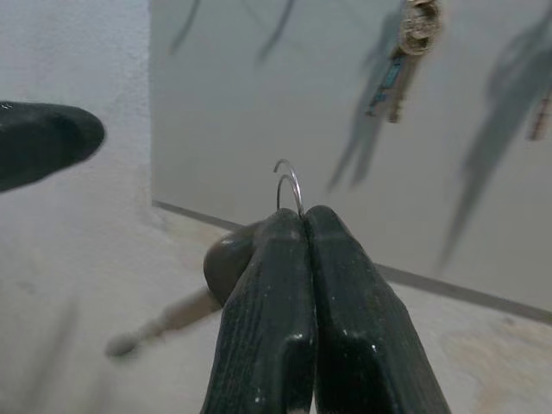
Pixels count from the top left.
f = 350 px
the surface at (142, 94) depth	0.252m.
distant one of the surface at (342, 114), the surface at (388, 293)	The surface at (342, 114).
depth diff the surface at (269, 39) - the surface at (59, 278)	-0.185m.
